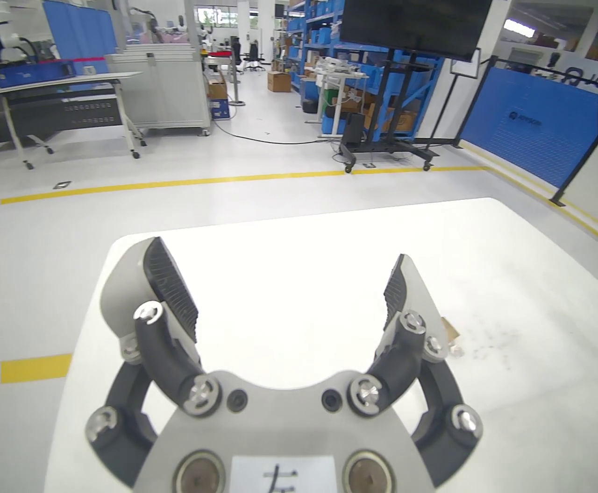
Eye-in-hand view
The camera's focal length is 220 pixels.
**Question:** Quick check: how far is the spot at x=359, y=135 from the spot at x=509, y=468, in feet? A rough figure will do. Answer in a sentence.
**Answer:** The actual distance between the spot at x=359, y=135 and the spot at x=509, y=468 is close to 9 feet.

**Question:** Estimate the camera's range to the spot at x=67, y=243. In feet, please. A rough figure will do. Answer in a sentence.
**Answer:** The distance between the lens and the spot at x=67, y=243 is 4 feet.

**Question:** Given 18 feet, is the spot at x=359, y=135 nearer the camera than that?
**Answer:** yep

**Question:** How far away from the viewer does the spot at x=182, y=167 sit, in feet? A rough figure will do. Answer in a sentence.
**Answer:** The estimated depth of the spot at x=182, y=167 from the camera is 7 feet.

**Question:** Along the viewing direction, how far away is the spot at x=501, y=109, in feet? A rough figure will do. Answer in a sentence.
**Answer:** The camera is separated from the spot at x=501, y=109 by 8 feet.

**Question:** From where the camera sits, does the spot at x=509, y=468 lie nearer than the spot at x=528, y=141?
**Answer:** yep

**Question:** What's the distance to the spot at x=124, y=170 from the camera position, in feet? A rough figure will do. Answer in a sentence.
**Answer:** From the look of it, the spot at x=124, y=170 is 7 feet from the camera.

